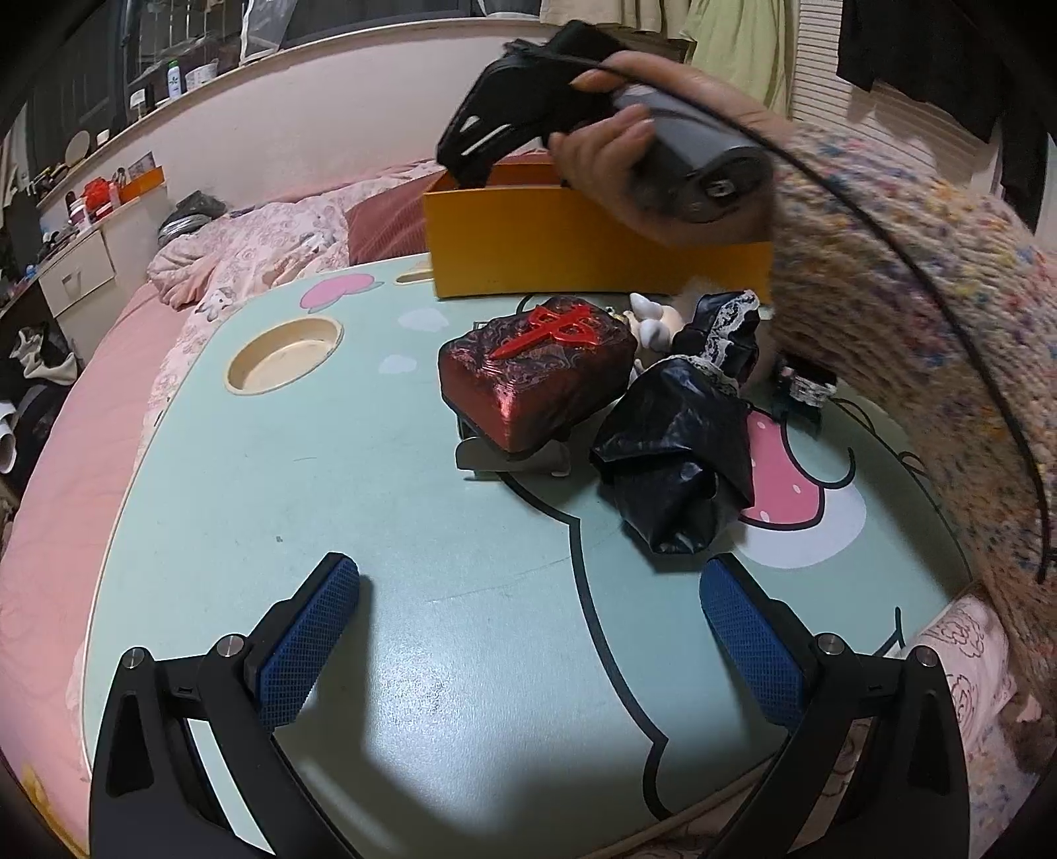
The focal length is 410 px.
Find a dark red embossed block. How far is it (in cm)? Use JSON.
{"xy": [530, 374], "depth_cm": 10.9}
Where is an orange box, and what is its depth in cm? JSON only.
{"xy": [522, 234], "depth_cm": 20.6}
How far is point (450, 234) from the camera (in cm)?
20.3
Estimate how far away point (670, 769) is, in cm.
7.4
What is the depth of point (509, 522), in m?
0.129
